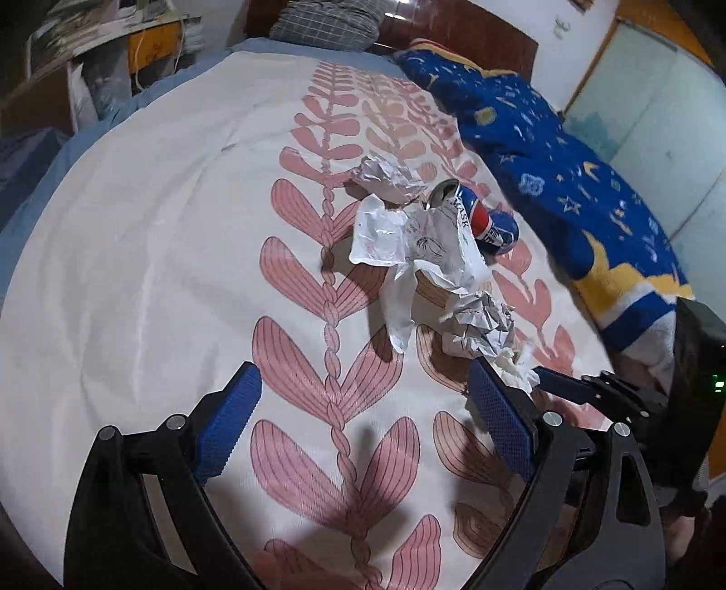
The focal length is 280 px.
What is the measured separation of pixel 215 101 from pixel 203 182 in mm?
251

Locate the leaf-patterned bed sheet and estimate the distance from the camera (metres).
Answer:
(135, 236), 0.164 metres

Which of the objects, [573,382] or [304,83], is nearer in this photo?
[573,382]

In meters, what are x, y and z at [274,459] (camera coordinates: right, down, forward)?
(-0.048, 0.089, 0.126)

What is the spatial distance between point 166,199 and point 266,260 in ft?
0.38

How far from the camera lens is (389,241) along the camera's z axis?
0.21 metres

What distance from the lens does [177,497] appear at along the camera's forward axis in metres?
0.04

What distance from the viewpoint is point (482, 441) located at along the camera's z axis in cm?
16.5

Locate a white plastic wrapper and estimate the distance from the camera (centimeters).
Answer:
(389,240), 20.8 centimeters

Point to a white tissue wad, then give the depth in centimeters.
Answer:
(517, 370), 17.1 centimeters

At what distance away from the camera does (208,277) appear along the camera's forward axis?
0.566 feet

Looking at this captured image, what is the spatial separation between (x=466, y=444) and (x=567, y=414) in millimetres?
117

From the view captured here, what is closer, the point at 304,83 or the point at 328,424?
the point at 328,424

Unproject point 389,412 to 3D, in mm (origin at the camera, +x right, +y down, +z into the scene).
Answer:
(16, 75, 164)

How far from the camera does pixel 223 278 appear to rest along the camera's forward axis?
176 millimetres

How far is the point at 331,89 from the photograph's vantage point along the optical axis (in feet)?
1.57

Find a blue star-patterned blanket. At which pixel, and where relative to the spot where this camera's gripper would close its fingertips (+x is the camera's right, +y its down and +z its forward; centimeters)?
(566, 159), offset (54.4, -39.3, 40.6)

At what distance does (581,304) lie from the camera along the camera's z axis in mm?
289

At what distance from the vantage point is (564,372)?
0.736ft

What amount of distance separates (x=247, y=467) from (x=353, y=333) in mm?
110

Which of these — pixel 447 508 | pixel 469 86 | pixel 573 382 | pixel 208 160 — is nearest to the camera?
pixel 447 508

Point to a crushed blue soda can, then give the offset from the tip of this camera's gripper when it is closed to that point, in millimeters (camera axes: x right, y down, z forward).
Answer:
[492, 224], offset (128, -103, 121)
